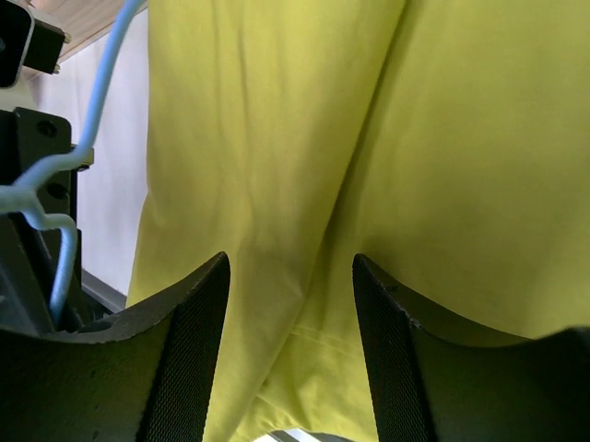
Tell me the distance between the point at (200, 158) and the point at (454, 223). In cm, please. 13.1 cm
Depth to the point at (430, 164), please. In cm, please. 12.5 cm
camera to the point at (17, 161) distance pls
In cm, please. 15.0 cm
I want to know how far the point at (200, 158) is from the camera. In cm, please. 19.4 cm
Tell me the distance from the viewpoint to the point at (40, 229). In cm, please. 12.9 cm
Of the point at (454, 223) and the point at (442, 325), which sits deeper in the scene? the point at (454, 223)
